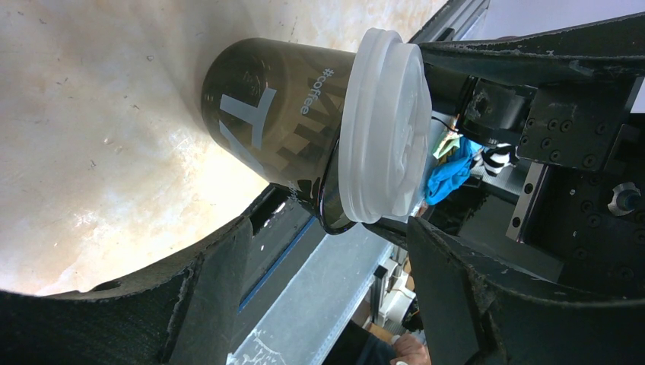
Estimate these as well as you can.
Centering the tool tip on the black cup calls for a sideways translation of 2.3cm to the left.
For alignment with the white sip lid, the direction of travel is right.
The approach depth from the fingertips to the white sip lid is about 1.5cm.
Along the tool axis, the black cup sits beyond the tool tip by 3.7cm.
